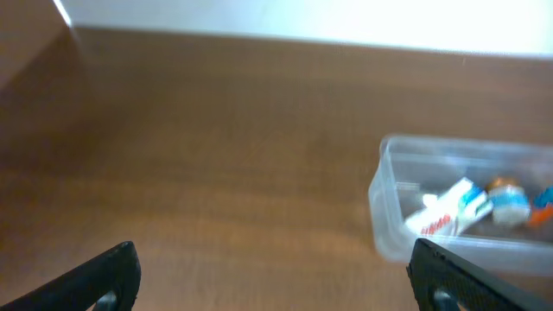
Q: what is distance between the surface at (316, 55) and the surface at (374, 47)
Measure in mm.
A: 145 millimetres
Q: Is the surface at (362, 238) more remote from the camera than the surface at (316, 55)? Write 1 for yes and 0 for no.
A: 0
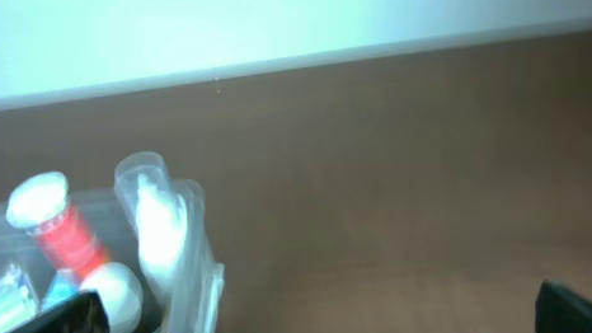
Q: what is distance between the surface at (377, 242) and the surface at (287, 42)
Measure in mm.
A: 393 millimetres
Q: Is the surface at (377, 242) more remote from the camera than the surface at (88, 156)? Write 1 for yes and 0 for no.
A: 0
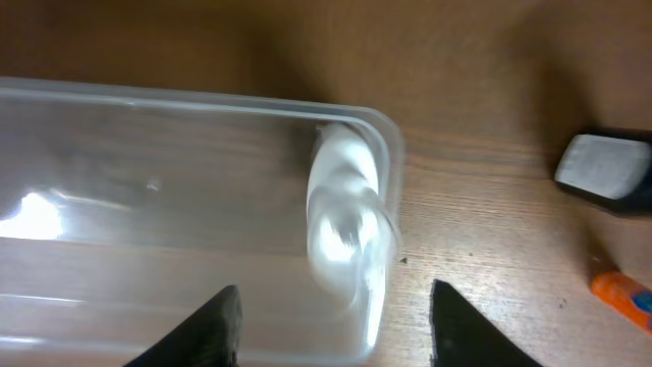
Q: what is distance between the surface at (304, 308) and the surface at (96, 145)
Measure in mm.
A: 208 millimetres
